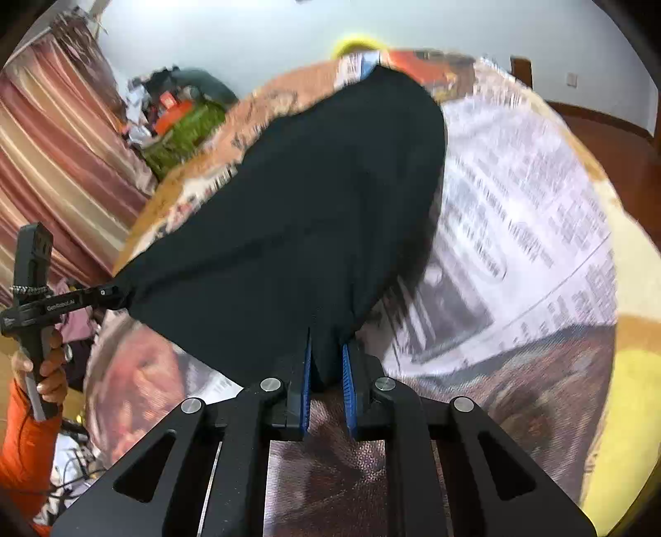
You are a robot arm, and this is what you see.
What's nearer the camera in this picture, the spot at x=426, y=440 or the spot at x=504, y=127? the spot at x=426, y=440
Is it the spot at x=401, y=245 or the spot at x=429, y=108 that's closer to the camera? the spot at x=401, y=245
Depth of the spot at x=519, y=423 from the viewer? 76 millimetres
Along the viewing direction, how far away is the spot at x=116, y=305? 208 millimetres
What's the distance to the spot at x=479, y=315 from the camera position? 114 millimetres
